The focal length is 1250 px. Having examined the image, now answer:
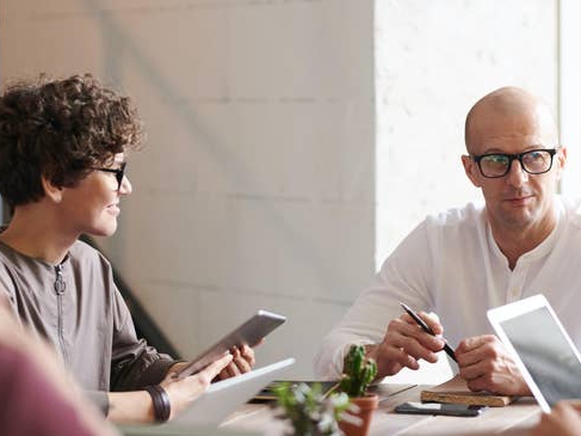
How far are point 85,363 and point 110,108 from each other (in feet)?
1.72

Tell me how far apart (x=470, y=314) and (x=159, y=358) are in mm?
753

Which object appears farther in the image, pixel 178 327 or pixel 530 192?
pixel 178 327

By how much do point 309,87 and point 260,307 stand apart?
74 cm

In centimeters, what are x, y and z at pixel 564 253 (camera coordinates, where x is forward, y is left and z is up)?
(286, -63, -8)

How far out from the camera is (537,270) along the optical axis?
2.89 m

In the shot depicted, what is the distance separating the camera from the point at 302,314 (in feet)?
12.8

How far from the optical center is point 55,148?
2.54 metres

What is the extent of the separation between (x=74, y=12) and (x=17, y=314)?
7.52 feet

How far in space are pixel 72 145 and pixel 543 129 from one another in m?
1.06

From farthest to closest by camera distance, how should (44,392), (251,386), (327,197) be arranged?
(327,197)
(251,386)
(44,392)

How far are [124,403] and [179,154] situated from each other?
1.99 m

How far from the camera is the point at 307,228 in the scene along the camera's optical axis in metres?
3.84

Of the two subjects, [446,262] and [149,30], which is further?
[149,30]

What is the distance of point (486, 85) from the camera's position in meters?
3.89

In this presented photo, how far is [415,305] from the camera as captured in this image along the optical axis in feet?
9.88

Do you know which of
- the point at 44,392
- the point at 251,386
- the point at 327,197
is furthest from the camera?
the point at 327,197

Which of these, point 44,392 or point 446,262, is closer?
point 44,392

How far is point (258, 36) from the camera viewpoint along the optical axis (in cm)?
390

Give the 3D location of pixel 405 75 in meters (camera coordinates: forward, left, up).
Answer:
(3.64, -0.34, 0.42)

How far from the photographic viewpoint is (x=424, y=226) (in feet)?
10.0

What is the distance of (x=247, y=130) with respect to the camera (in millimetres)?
3965

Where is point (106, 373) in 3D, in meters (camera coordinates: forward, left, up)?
(2.63, 0.38, -0.32)
